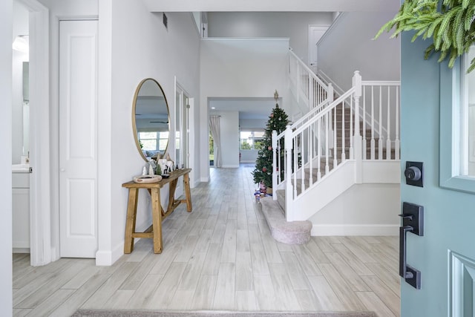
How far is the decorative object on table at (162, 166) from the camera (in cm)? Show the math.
Edge pixels: (161, 158), (162, 174)
True span ~ 19.9 cm
Span in the image = sqrt((162 - 161)**2 + (174 - 158)**2) = 16 px
Focal length ~ 250 px
Depth = focal length * true span / span in the image = 250 * 19.9 / 16 = 310.9 cm
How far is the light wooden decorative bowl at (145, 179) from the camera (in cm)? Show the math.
Edge pixels: (133, 179), (162, 178)
True span ~ 30.0 cm
Span in the image = sqrt((162 - 133)**2 + (179 - 178)**2) = 29 px
Depth = focal length * true span / span in the image = 250 * 30.0 / 29 = 258.6 cm
